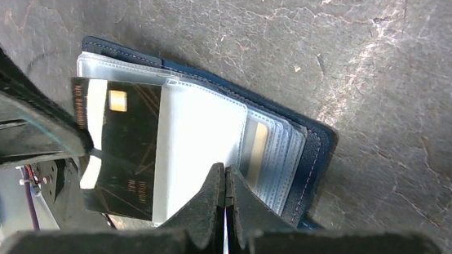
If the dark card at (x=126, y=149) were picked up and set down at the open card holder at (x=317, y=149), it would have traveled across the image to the right.
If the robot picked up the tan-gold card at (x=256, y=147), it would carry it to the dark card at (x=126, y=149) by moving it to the left in the frame.
